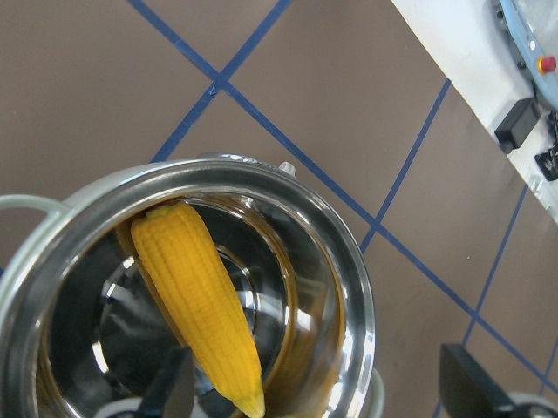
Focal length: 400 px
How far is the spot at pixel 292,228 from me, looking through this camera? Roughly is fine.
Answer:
30 cm
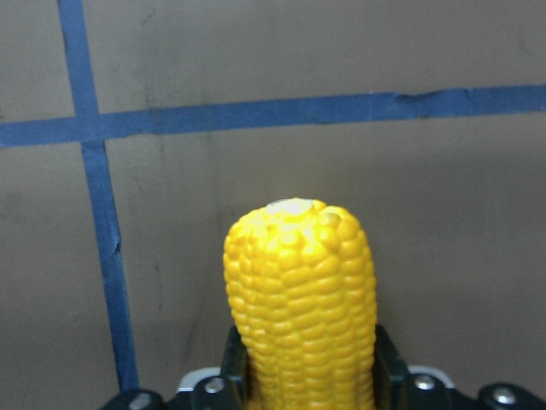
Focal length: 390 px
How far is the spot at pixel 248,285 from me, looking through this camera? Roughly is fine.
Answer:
12 cm
